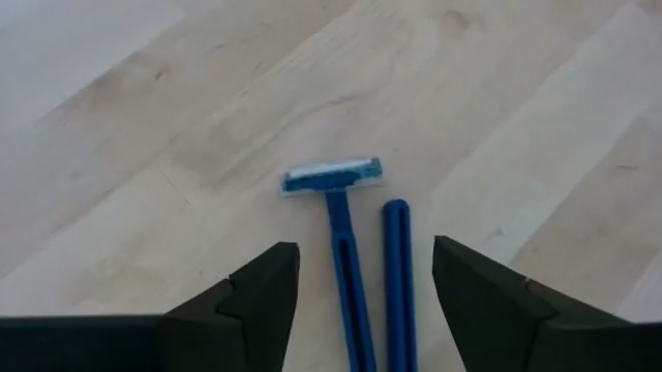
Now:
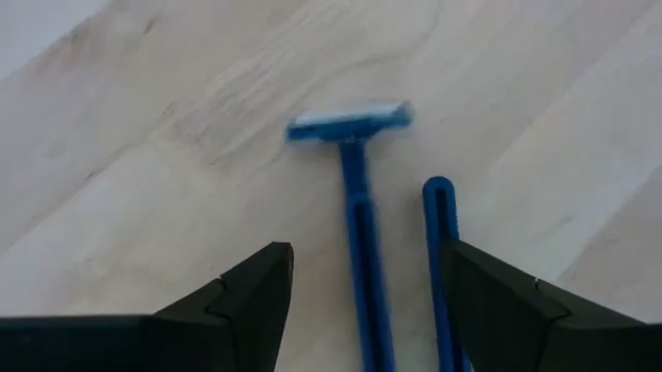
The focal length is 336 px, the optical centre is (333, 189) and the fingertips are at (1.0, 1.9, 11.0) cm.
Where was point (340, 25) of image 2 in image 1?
[314, 73]
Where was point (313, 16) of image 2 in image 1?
[293, 65]
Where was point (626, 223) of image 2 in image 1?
[548, 235]
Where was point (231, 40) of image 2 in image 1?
[225, 84]
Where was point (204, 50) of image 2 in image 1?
[203, 92]
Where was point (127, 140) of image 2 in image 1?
[137, 164]
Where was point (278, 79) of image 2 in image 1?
[263, 115]
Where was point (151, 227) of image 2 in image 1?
[154, 237]
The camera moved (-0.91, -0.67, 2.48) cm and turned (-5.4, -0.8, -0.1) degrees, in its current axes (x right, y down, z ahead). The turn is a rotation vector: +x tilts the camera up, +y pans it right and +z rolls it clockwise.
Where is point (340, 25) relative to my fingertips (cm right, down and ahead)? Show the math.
In image 1: (314, 73)
Lens distortion: small
With the camera's turn undone = (314, 73) rotated by (5.4, 0.8, 0.1) degrees = (318, 36)
Disparity in x = 318 − 340 = -22 px
Pixels from centre = 318 − 333 = -15 px
Depth = (focal length × move right − pixels from centre × move ahead) ÷ disparity = (336 × (-0.91) − (-15) × 2.48) ÷ (-22) = (-305.76 − (-37.2)) ÷ (-22) = -268.56 ÷ (-22) = 12.2 cm
Right of the camera = (x − centre x) × depth ÷ focal length = (340 − 333) × 12.2 ÷ 336 = 0.3 cm
Down from the camera = (y − centre y) × depth ÷ focal length = (25 − 189) × 12.2 ÷ 336 = -6.0 cm
From the fingertips = (right, down, depth) − fingertips = (0.3, -6.0, 12.2) − (1.0, 1.9, 11.0) = (-0.7, -7.9, 1.2) cm
Between the fingers? no
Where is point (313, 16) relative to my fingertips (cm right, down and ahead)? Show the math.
In image 1: (293, 65)
Lens distortion: small
With the camera's turn undone = (293, 65) rotated by (5.4, 0.8, 0.1) degrees = (296, 28)
Disparity in x = 296 − 313 = -17 px
Pixels from centre = 296 − 333 = -37 px
Depth = (focal length × move right − pixels from centre × move ahead) ÷ disparity = (336 × (-0.91) − (-37) × 2.48) ÷ (-17) = (-305.76 − (-91.76)) ÷ (-17) = -214 ÷ (-17) = 12.6 cm
Right of the camera = (x − centre x) × depth ÷ focal length = (313 − 333) × 12.6 ÷ 336 = -0.8 cm
Down from the camera = (y − centre y) × depth ÷ focal length = (16 − 189) × 12.6 ÷ 336 = -6.5 cm
From the fingertips = (right, down, depth) − fingertips = (-0.8, -6.5, 12.6) − (1.0, 1.9, 11.0) = (-1.8, -8.4, 1.6) cm
Between the fingers? no
